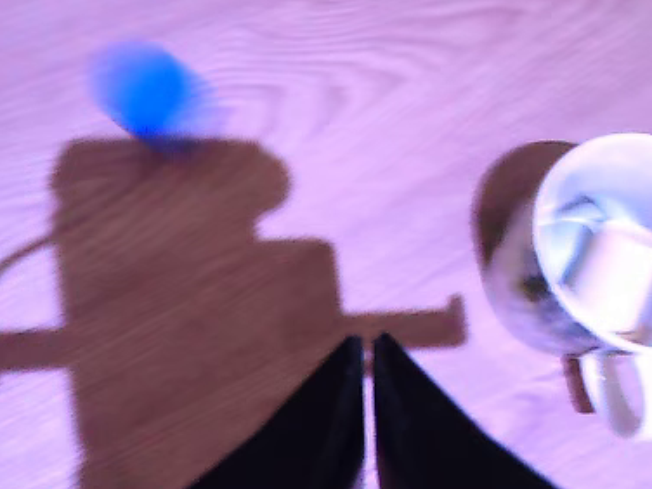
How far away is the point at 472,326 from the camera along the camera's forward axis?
34.7cm

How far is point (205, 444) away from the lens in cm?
32.3

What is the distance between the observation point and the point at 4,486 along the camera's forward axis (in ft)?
1.02

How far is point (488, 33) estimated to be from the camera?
38.1 centimetres

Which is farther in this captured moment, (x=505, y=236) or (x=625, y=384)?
(x=505, y=236)

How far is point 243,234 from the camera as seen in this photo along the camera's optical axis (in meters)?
0.34

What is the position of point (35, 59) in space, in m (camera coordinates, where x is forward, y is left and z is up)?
(0.350, 0.131, 0.083)

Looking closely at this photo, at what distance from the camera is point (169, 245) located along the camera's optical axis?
0.34 m

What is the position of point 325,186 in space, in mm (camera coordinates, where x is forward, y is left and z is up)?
(354, 0, 26)

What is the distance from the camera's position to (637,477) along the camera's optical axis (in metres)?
0.34

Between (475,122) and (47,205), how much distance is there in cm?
19.8

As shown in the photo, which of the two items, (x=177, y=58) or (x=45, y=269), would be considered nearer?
(x=45, y=269)

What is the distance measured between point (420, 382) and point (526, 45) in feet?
1.01

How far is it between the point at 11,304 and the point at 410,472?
0.28m

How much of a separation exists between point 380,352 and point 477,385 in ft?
0.75

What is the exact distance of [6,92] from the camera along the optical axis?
1.131ft

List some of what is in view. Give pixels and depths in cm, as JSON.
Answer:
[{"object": "cup", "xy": [651, 269], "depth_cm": 32.2}]

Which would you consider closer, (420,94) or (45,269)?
(45,269)
